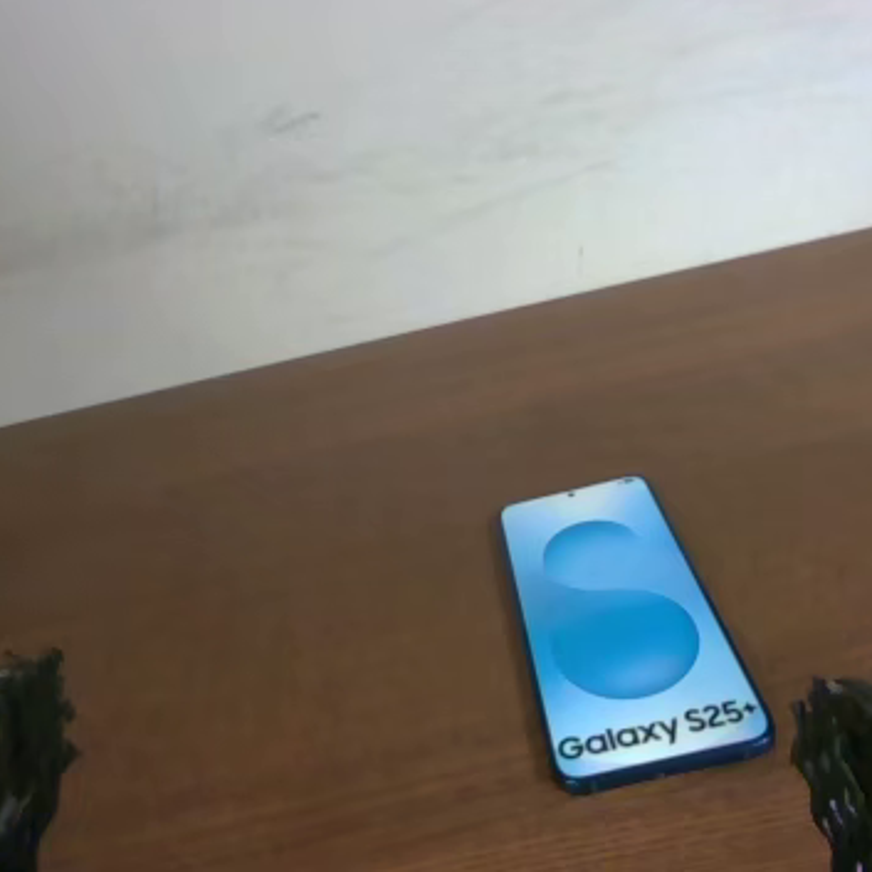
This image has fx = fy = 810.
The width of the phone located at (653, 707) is 7.4cm.
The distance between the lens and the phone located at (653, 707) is 27.9cm.
